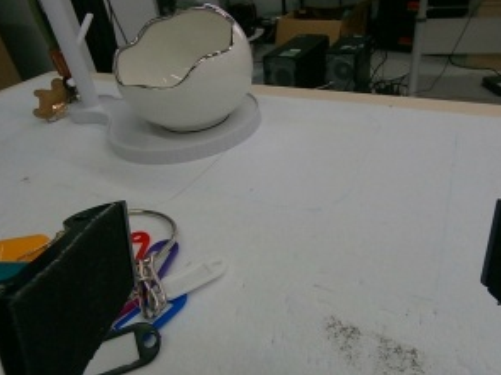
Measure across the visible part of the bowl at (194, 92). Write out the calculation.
Actual size ≈ 12.7 cm
Opposite edges: (122, 94), (250, 49)
Apparent size = √((250 − 122)² + (94 − 49)²) = 136 px
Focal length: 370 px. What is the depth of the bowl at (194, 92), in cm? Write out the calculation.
Distance = focal length × actual size ÷ apparent size = 370 × 12.7 ÷ 136 = 34.6 cm
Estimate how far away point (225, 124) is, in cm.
37.7
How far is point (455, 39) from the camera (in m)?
1.532
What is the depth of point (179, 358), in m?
0.189
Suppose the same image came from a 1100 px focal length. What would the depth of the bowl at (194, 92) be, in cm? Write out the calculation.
Distance = focal length × actual size ÷ apparent size = 1100 × 12.7 ÷ 136 = 102.7 cm
